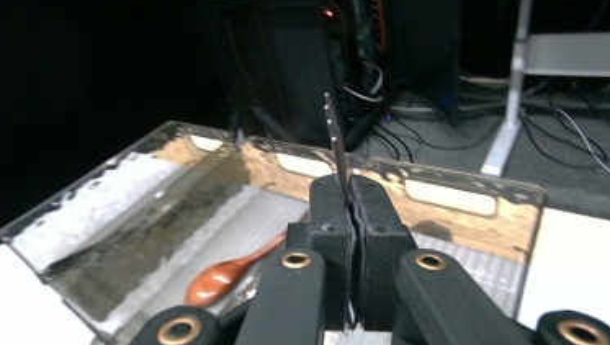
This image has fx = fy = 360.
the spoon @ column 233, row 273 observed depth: 36cm
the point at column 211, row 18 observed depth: 137cm
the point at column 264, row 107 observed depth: 163cm
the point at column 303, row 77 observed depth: 147cm
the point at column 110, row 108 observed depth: 113cm
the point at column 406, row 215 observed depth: 37cm
